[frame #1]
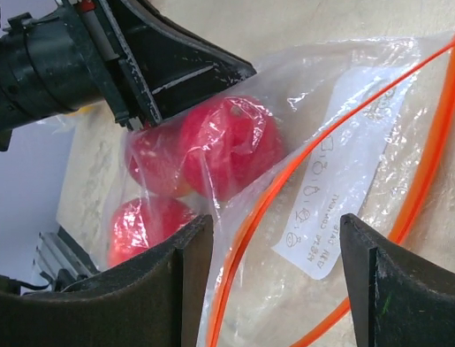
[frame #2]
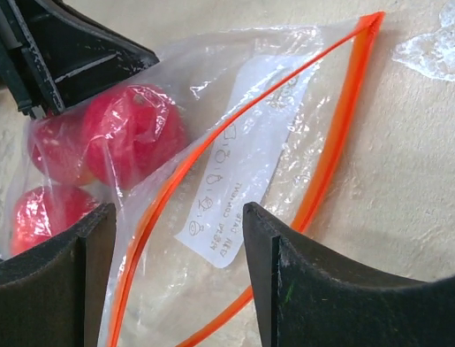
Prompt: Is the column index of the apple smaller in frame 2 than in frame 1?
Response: Yes

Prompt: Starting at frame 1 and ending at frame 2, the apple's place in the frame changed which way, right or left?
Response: Left

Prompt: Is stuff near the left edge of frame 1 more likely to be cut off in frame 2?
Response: Yes

